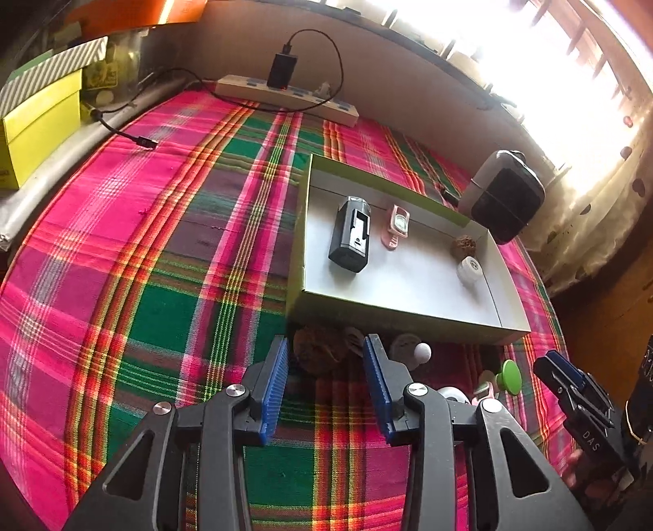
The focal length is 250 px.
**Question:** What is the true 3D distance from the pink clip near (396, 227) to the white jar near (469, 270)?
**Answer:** roughly 9.7 cm

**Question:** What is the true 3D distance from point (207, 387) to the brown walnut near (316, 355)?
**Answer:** roughly 6.2 cm

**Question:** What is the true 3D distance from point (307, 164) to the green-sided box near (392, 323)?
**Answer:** roughly 14.4 cm

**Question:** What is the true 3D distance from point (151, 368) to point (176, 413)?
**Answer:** roughly 5.9 cm

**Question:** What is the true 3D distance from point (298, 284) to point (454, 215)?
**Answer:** roughly 21.9 cm

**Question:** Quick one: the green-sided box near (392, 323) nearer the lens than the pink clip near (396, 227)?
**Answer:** Yes

